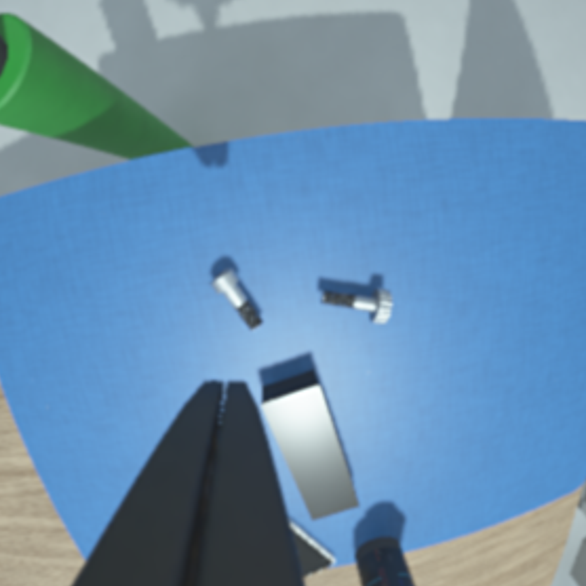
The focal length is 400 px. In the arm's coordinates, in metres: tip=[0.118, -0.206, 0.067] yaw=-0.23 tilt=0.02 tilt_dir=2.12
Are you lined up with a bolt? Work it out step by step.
Bolt: at (237, 298)
Spot straight below the gripper: (244, 289)
Offset right in the picture ≈ -0.003 m
Offset up in the picture ≈ -0.003 m
Picture right, in the arm's axes = (cos(yaw), sin(yaw)) = (cos(-0.23), sin(-0.23)) = (0.974, -0.228)
Picture up, in the arm's axes = (-sin(yaw), cos(yaw)) = (0.228, 0.974)
Move = offset right · picture right + offset up · picture up = -0.003 · (0.974, -0.228) + (-0.003) · (0.228, 0.974) = (-0.004, -0.002) m
New position = tip + move = (0.118, -0.206) + (-0.004, -0.002) = (0.114, -0.208) m
Distance to move = √((-0.004)² + (-0.002)²) = 0.004 m
Lined up (within 0.02 m)? 0.004 < 0.02, so yes
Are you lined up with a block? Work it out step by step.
Block: at (308, 443)
Spot straight below the gripper: (244, 289)
Offset right in the picture ≈ 0.047 m
Offset up in the picture ≈ -0.107 m
Picture right, in the arm's axes = (cos(yaw), sin(yaw)) = (cos(-0.23), sin(-0.23)) = (0.974, -0.228)
Picture up, in the arm's axes = (-sin(yaw), cos(yaw)) = (0.228, 0.974)
Move = offset right · picture right + offset up · picture up = 0.047 · (0.974, -0.228) + (-0.107) · (0.228, 0.974) = (0.021, -0.115) m
New position = tip + move = (0.118, -0.206) + (0.021, -0.115) = (0.139, -0.321) m
Distance to move = √(0.021² + (-0.115)²) = 0.117 m
Lined up (within 0.02 m)? 0.117 ≥ 0.02, so no
